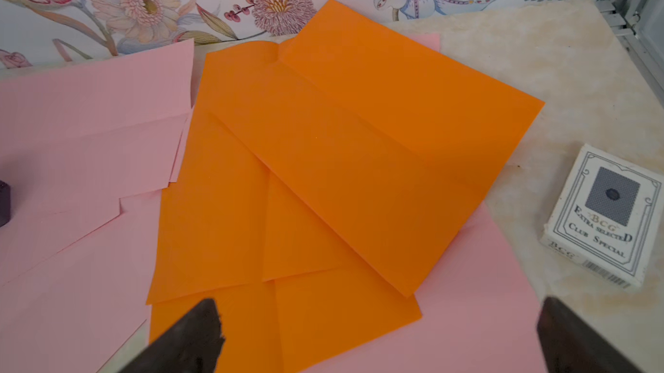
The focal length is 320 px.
Along the direction of approach, how far does the white playing-card box @ (606, 211) lie ahead of the tips in cm? 14.0cm
Is it a move to the right to line the TCP up with the white playing-card box @ (606, 211)? Yes or no? yes
